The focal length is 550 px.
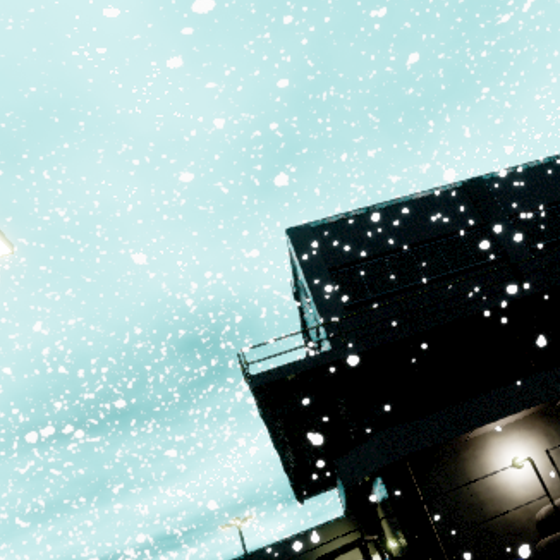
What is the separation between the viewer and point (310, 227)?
22807 millimetres

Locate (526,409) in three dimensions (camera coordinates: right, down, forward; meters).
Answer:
(8.03, 4.22, 16.44)

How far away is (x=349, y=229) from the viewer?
22.8 m

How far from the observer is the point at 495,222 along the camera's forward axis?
21.9 m

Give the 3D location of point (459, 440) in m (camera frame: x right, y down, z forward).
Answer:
(5.95, 5.28, 16.96)

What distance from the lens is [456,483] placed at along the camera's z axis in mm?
16801

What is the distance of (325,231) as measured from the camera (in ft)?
75.1

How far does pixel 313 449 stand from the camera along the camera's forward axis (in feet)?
79.3

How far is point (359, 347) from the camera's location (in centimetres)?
1632

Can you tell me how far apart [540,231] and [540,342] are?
13.7 meters

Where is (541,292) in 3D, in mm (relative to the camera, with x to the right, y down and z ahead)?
(8608, 424, 16663)

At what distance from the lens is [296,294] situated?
2705 cm

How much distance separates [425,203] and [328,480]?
644 inches

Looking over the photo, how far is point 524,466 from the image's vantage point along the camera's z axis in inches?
660
